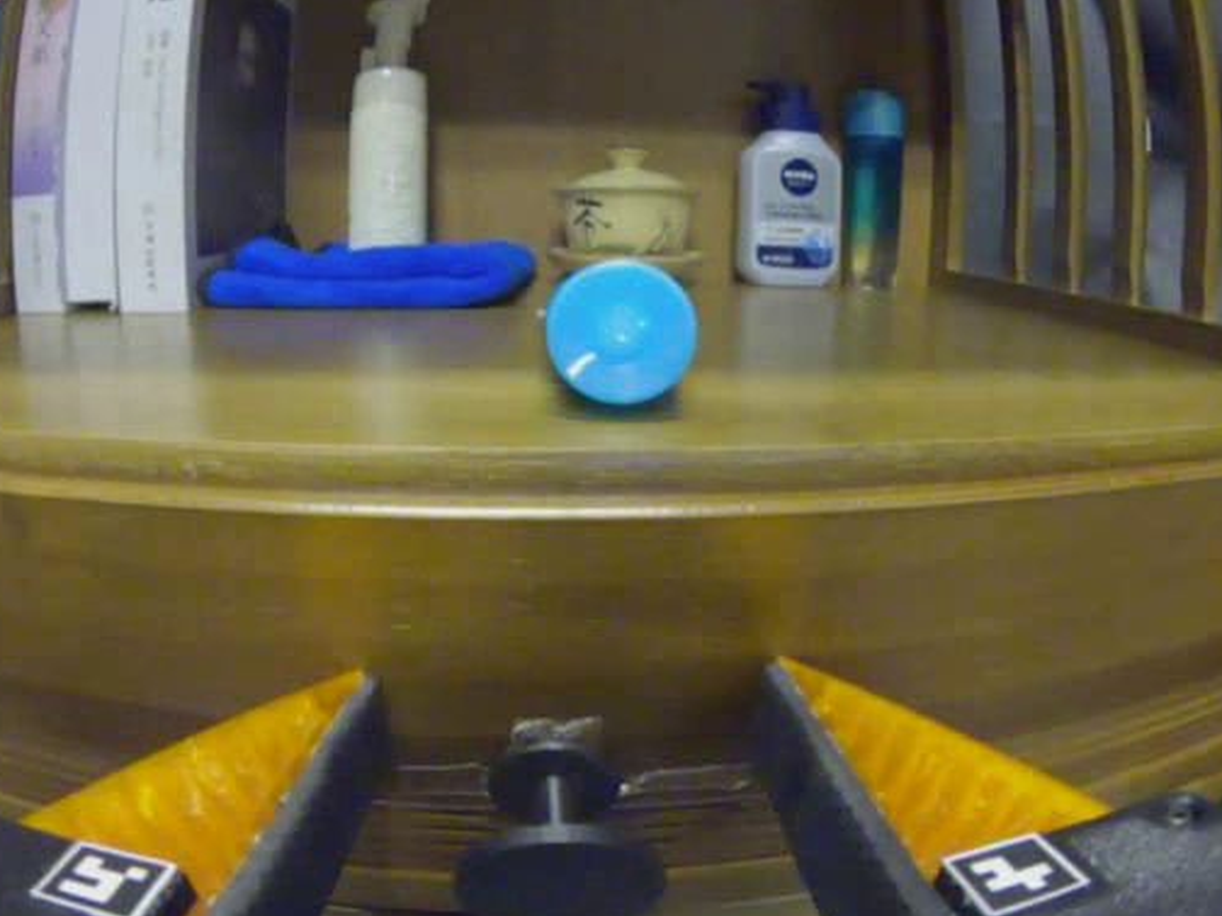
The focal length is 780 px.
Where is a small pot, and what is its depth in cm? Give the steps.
Location: (628, 210)
Opposite edges: (559, 200), (693, 200)
Size in pixels = 693 − 559 = 134 px
Real size ≈ 6.9 cm
Depth = focal length × real size ÷ size in pixels = 780 × 6.9 ÷ 134 = 40.2 cm
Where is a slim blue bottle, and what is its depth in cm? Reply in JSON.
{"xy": [875, 112], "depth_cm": 42.9}
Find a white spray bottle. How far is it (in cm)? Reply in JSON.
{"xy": [389, 93], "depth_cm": 39.9}
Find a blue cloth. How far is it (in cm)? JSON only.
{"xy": [433, 275], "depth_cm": 33.7}
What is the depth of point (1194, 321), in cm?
23.8
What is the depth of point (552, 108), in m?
0.450
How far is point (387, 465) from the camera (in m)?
0.129
